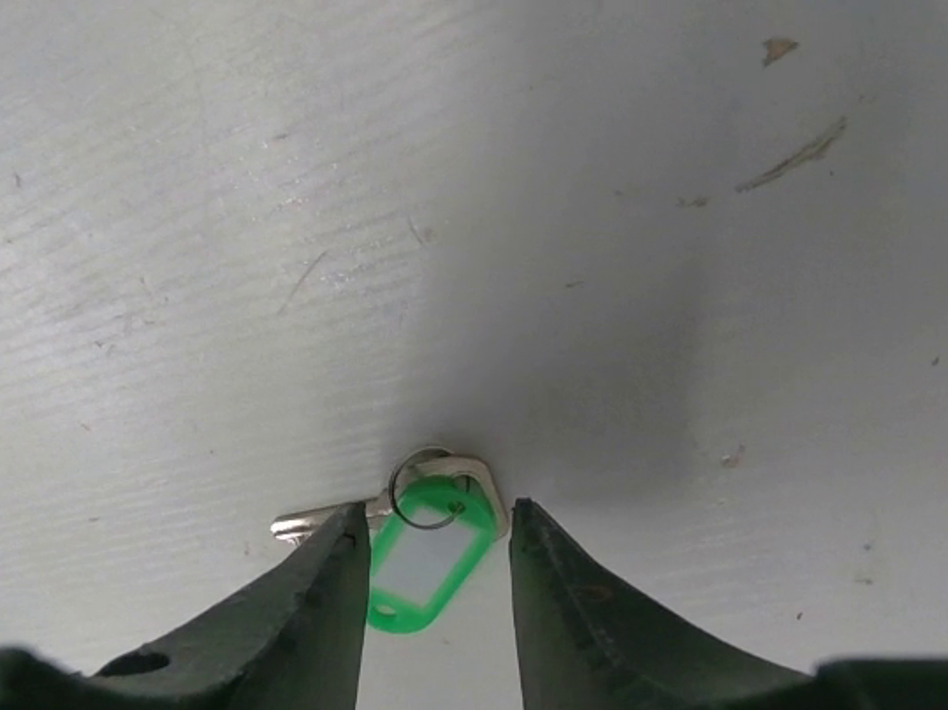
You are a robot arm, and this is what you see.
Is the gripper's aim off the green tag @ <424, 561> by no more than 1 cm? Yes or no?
No
